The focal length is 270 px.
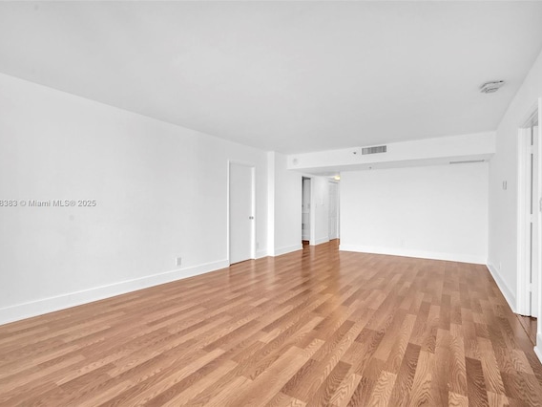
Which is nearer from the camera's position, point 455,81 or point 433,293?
point 455,81

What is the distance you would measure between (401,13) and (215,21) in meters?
1.34

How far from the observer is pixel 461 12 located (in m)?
1.84

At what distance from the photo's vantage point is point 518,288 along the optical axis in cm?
303

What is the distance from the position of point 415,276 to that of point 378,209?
2607mm

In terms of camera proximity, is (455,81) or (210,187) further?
(210,187)

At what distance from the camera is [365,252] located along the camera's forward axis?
7.11 metres

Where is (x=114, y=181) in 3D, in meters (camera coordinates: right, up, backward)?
(-2.20, 0.32, -3.85)

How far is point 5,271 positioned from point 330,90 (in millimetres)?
4087

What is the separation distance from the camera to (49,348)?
2449 millimetres

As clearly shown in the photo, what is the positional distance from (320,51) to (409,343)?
274 centimetres

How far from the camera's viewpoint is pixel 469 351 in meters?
2.25

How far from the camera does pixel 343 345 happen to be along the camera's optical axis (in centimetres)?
238

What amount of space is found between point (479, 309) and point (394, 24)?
3314 millimetres

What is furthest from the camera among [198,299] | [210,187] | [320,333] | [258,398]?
[210,187]

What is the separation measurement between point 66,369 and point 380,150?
5.89 m

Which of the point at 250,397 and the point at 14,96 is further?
the point at 14,96

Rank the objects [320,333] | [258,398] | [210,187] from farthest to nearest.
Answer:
1. [210,187]
2. [320,333]
3. [258,398]

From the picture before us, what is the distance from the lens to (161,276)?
4.37m

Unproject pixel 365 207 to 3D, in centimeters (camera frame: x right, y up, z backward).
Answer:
(260, -12, -723)

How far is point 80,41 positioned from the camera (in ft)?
7.50

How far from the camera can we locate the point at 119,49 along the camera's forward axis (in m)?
2.38

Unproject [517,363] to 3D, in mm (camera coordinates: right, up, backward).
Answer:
(1949, -1262, -2055)
